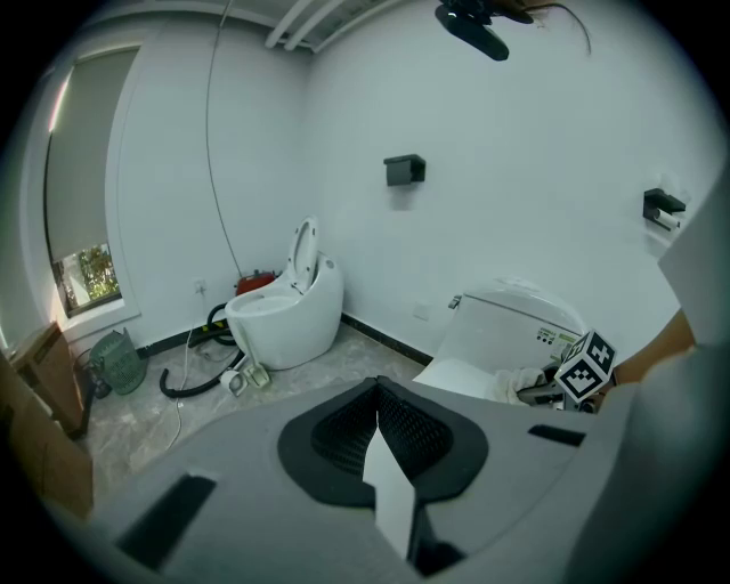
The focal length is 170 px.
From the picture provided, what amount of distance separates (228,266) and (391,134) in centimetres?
141.4

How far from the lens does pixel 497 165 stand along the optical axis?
48.6cm

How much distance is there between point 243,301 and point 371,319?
2.708 feet

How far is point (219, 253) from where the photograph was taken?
1026mm

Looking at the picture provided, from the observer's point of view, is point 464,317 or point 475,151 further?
point 475,151

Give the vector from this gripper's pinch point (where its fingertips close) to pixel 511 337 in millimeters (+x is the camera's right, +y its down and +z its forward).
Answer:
(379, 69, 272)

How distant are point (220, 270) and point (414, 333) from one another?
4.817ft

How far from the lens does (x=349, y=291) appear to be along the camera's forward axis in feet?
4.134

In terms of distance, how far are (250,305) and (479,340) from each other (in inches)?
44.32

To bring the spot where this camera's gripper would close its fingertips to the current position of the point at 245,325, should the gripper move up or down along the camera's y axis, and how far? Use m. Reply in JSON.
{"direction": "down", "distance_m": 0.098}

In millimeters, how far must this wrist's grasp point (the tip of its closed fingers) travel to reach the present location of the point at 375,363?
972

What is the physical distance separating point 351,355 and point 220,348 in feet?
3.126

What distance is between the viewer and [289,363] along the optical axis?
87.8 cm

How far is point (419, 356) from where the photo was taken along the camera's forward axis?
0.984m

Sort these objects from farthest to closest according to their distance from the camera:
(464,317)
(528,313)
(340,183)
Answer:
(340,183)
(464,317)
(528,313)

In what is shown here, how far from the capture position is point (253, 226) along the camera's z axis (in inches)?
45.10

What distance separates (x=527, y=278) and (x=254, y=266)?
1734mm

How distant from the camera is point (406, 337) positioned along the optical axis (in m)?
1.036

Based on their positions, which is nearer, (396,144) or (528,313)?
(528,313)

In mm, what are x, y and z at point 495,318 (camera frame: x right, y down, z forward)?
(349, 73, 410)

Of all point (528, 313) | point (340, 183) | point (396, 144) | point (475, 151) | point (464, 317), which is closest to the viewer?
point (528, 313)

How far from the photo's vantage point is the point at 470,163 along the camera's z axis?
0.550 metres

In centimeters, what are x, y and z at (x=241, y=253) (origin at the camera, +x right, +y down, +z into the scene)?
(-100.3, -30.3, 114.3)

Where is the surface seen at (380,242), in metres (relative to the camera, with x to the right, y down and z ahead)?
(0.063, -0.289, 0.962)

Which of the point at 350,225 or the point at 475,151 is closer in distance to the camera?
the point at 475,151

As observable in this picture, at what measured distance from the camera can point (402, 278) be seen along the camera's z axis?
940 millimetres

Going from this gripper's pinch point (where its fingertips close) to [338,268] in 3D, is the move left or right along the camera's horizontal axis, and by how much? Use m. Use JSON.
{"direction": "left", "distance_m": 0.183}
